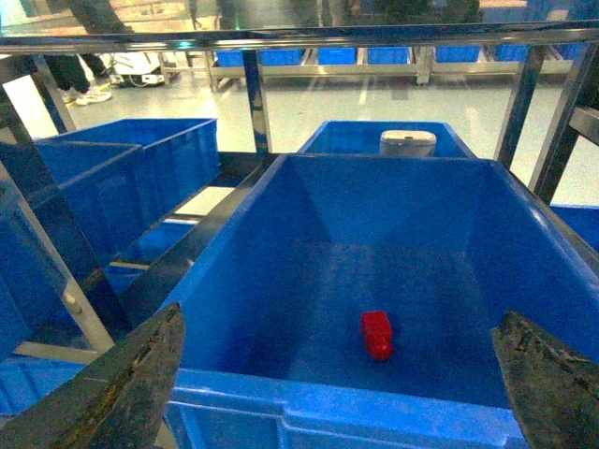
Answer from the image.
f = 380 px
Question: How much farther forward along the tool axis is the red block than the fingertips?
A. 255 millimetres B. 431 millimetres
Answer: A.

Question: What two moves in the plane at right angles to the fingers would put the TCP in line with the red block?
A. right 73 millimetres / down 263 millimetres B. left 73 millimetres / up 263 millimetres C. right 73 millimetres / up 263 millimetres D. left 73 millimetres / down 263 millimetres
Answer: A.

